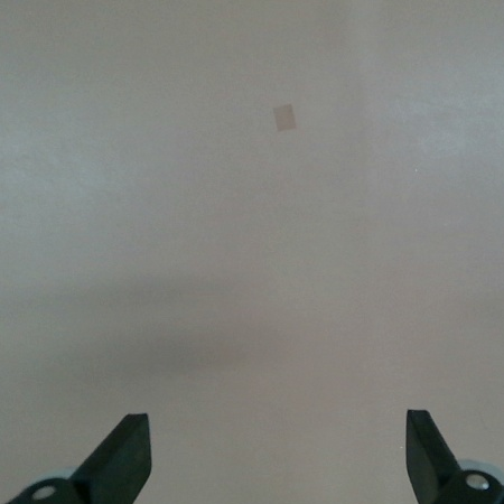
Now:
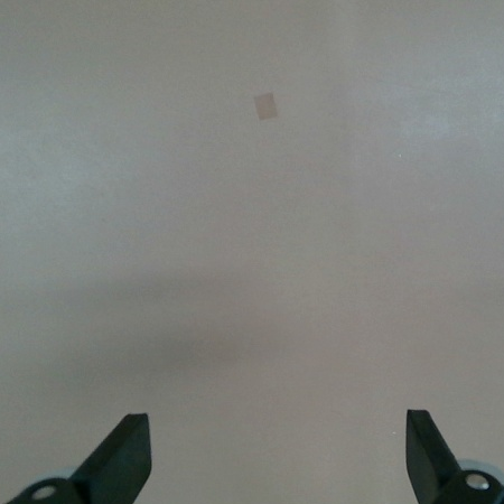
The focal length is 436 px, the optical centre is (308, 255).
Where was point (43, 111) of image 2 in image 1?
[63, 115]
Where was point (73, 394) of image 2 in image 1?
[80, 399]
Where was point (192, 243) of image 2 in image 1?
[206, 251]
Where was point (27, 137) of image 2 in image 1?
[46, 140]
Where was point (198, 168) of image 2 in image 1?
[215, 176]
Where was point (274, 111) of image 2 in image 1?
[293, 122]
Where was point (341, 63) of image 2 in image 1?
[360, 77]
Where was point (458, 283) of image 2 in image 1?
[470, 299]
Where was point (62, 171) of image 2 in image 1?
[79, 176]
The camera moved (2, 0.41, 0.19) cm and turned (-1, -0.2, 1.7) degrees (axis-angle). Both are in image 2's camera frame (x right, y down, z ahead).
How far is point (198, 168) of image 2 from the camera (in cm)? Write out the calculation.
In image 1: (215, 176)
Lens distortion: small
Corrected for the turn = (215, 176) rotated by (1, 0.2, -1.7) degrees = (214, 171)
Shift in x = 214 - 198 = 16 px
Pixels from centre = 214 - 308 = -94 px
Depth = (focal length * move right - pixels from centre * move ahead) / shift = (436 * 2 - (-94) * 0.19) / 16 = (872 - (-17.86)) / 16 = 889.86 / 16 = 55.6 cm
